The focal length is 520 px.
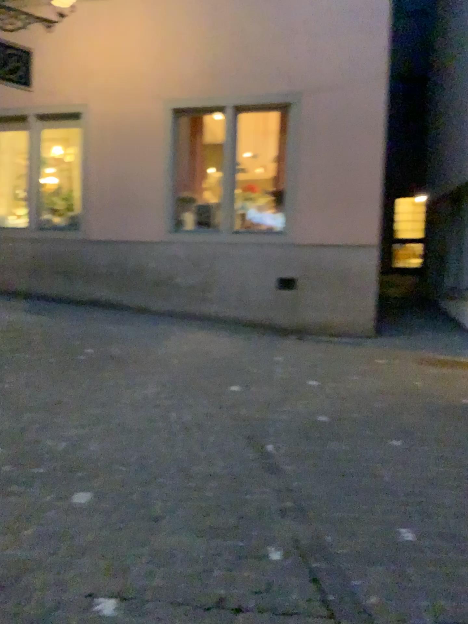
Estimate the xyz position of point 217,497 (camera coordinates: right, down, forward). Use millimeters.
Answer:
(-82, 982, 2664)

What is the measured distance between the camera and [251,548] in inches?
88.1

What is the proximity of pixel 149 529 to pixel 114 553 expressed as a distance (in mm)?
221

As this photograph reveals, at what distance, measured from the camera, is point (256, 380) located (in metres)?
4.88

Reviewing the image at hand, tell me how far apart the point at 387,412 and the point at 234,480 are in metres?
1.74

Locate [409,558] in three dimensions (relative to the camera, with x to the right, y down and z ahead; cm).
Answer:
(75, 108, 222)

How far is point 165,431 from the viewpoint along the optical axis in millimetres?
3473

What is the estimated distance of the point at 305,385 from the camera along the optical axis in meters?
4.77

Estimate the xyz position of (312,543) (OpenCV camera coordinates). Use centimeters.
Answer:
(35, 106, 231)

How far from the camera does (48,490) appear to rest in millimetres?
2592

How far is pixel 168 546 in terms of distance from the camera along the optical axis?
86.8 inches

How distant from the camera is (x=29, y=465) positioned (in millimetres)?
2832

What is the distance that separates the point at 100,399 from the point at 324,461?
178 centimetres

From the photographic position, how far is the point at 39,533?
7.31ft

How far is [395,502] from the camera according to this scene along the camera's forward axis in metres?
2.70

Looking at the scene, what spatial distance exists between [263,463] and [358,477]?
554 millimetres
